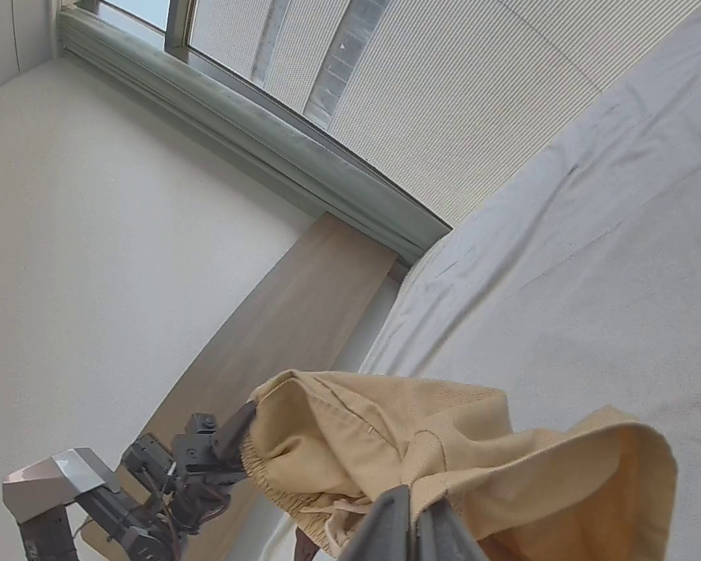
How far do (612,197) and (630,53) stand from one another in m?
0.771

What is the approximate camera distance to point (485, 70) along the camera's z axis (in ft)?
3.224

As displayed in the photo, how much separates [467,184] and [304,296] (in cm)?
77.2

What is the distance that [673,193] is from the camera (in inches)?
10.82

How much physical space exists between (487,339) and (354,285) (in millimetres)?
908

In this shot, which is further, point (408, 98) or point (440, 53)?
point (408, 98)

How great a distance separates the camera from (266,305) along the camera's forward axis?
1.223 meters

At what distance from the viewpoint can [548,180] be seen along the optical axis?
2.213 ft

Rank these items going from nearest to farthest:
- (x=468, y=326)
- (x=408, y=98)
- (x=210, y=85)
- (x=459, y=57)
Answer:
(x=468, y=326)
(x=459, y=57)
(x=408, y=98)
(x=210, y=85)

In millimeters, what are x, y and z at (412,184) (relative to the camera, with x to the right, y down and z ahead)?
(256, -411, 1410)

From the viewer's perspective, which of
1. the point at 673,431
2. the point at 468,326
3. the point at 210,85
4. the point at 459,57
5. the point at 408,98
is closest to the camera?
the point at 673,431

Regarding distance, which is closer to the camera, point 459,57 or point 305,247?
point 459,57

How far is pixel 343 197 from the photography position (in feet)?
4.580

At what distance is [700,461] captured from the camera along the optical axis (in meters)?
0.119

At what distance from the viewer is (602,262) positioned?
339mm

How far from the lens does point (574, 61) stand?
809mm

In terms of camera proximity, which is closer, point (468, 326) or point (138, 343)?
point (468, 326)

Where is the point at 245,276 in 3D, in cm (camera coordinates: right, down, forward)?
(-41.6, -1.9, 133.4)

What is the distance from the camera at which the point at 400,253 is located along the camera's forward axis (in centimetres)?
150.0

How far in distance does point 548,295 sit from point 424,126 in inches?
40.06

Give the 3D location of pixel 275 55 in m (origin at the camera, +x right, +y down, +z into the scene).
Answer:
(-0.344, -0.957, 1.326)

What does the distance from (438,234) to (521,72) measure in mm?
688

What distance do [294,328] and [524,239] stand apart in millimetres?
851
